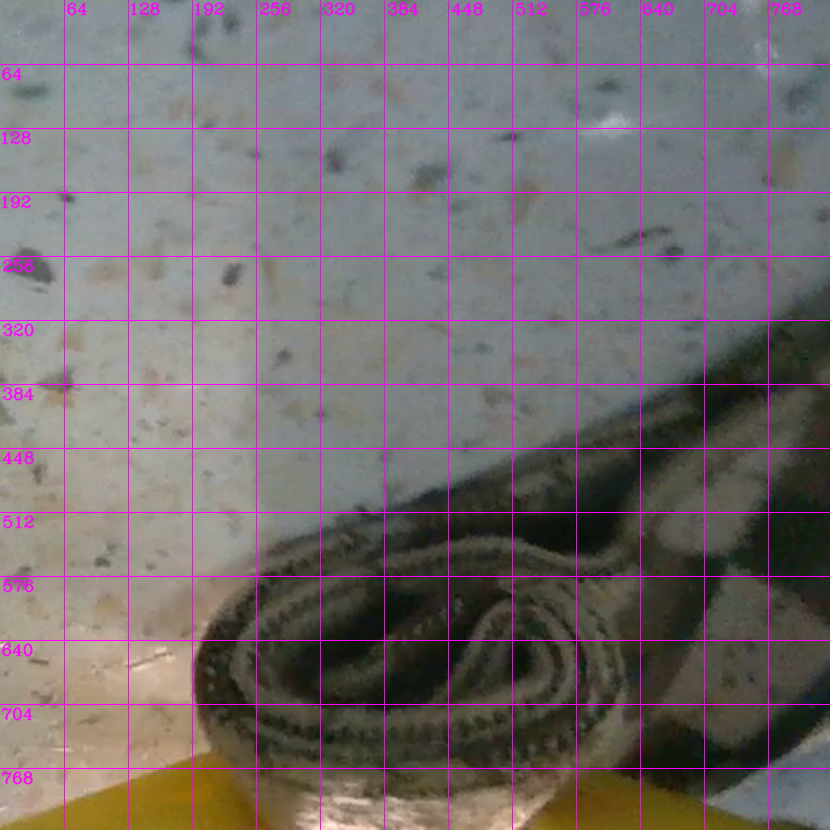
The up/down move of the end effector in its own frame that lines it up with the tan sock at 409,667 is 21 millimeters up.
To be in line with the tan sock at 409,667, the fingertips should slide 2 millimeters to the right.
